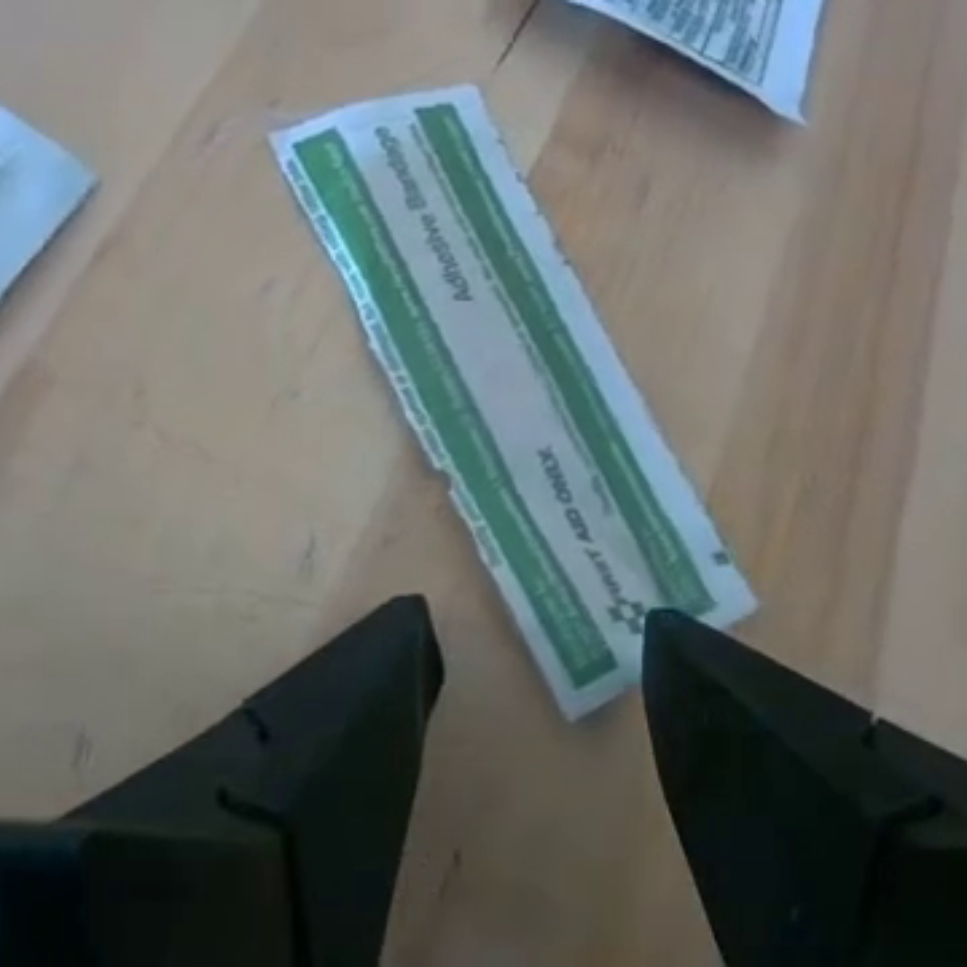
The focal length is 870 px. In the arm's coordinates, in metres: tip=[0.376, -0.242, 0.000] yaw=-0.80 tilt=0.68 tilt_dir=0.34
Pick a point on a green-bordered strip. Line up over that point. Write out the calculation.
Green-bordered strip: pixel (498, 382)
Where the gripper would land: (517, 642)
Gap right in the image ≈ -0.010 m
Gap up in the image ≈ 0.026 m
Image right, in the arm's axes = (cos(yaw), sin(yaw)) = (cos(-0.80), sin(-0.80)) = (0.697, -0.717)
Image up, in the arm's axes = (-sin(yaw), cos(yaw)) = (0.717, 0.697)
Move = gap right × image right + gap up × image up = -0.010 × (0.697, -0.717) + 0.026 × (0.717, 0.697) = (0.012, 0.025) m
Goal = tip + move = (0.376, -0.242) + (0.012, 0.025) = (0.388, -0.217) m
Distance to move = √(0.012² + 0.025²) = 0.028 m
Lined up before the move (within 0.02 m)? 0.028 ≥ 0.02, so no
